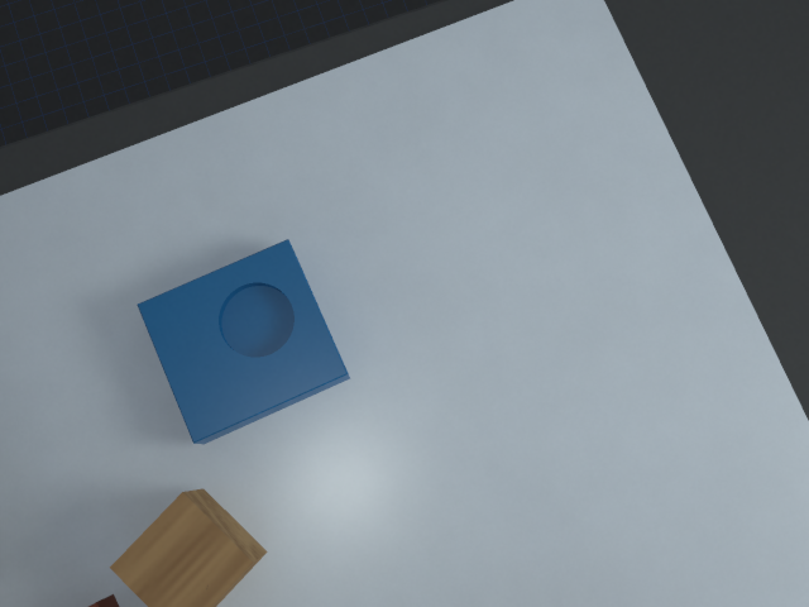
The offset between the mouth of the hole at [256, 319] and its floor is 0.6 cm.
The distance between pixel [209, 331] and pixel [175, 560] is 8.1 cm.
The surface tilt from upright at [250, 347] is 90 degrees.
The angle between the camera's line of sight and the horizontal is 80 degrees.
